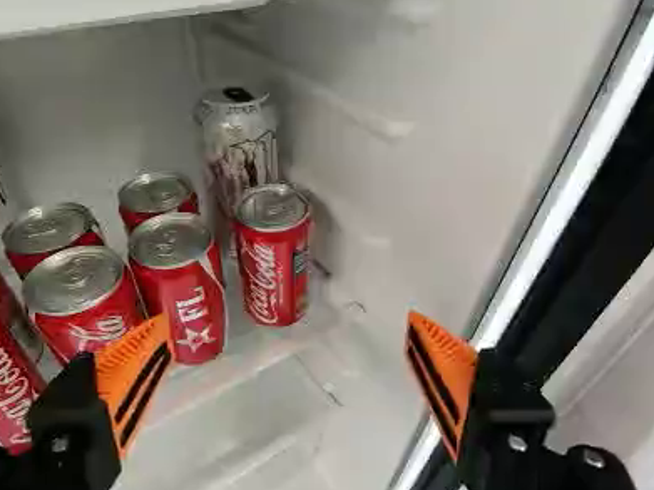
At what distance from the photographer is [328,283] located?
360 millimetres

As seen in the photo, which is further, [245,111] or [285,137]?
[285,137]

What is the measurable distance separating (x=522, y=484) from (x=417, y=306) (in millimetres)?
180

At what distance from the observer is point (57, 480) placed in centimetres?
9.7

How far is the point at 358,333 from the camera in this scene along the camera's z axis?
1.182ft

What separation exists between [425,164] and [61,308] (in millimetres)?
211

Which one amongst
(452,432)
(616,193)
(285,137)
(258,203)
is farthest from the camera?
(285,137)

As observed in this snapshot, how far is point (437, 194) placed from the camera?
236 mm

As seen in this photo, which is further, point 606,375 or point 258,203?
point 258,203

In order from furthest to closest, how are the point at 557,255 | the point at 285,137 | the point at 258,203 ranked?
the point at 285,137, the point at 258,203, the point at 557,255

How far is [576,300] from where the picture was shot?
0.663 feet

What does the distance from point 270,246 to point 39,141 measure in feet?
0.873

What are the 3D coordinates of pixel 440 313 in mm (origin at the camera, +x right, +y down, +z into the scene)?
(74, 45, 273)

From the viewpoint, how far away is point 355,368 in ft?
1.284

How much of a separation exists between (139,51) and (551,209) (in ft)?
1.229

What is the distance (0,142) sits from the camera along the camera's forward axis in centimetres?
32.7

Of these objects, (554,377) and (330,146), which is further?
(330,146)

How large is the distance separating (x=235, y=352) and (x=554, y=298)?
0.208 m

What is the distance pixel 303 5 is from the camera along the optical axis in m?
0.262

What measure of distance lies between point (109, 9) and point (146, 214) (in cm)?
15.2

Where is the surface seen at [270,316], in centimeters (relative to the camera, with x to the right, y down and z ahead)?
(-4.5, 5.6, 30.9)

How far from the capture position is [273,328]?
31.6 cm

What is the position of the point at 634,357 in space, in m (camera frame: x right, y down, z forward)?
(0.125, 0.046, 0.175)
